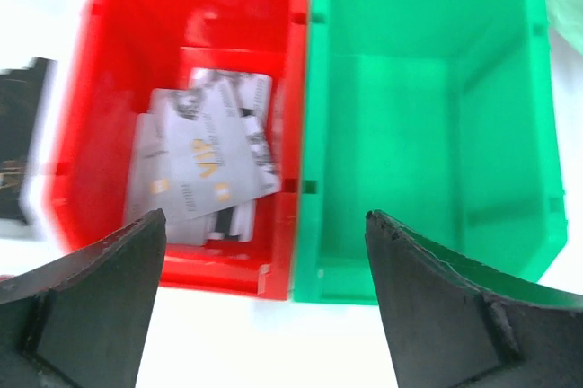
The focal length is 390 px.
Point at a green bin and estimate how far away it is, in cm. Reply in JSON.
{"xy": [430, 147], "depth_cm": 26.2}
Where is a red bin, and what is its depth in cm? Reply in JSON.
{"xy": [181, 15], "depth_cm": 24.4}
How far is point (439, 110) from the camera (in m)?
0.267
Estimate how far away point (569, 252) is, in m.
0.243
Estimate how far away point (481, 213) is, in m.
0.225
